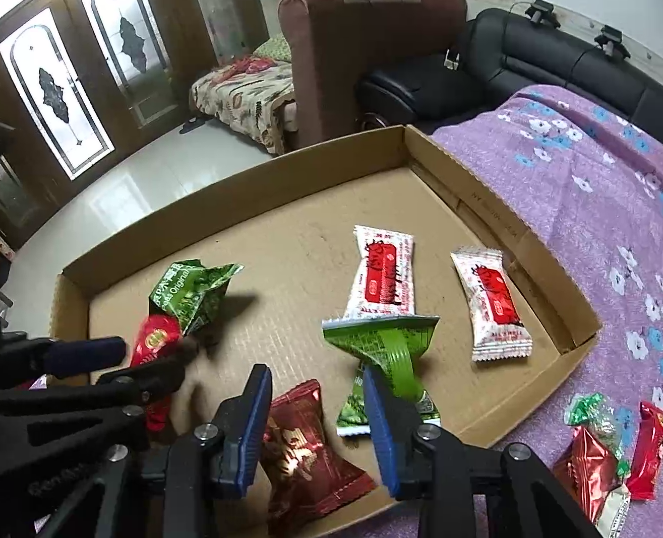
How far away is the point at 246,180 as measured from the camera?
20.6 cm

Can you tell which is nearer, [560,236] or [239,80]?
[560,236]

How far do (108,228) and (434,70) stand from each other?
6.660 feet

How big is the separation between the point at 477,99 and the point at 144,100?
2.56 meters

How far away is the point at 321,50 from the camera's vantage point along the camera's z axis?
3.005ft

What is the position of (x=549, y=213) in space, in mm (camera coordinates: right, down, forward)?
(183, -50, 211)

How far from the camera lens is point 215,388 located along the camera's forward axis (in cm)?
15.1

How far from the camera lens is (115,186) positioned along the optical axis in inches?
76.70

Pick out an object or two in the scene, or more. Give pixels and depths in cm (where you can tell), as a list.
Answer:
- purple flowered cloth (598, 194)
- dark red foil packet (306, 461): 10.3 cm

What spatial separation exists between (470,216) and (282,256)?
0.435 ft

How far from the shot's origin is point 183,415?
0.465ft

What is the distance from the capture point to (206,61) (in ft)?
7.28

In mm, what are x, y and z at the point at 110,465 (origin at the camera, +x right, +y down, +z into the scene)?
(-54, 47, 50)

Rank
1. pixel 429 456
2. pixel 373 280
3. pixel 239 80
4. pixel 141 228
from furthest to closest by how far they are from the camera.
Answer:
pixel 239 80 → pixel 141 228 → pixel 373 280 → pixel 429 456

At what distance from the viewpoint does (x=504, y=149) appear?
267mm

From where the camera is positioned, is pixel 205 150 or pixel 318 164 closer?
pixel 318 164

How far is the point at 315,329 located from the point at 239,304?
50mm

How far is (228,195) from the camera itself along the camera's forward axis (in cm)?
20.7
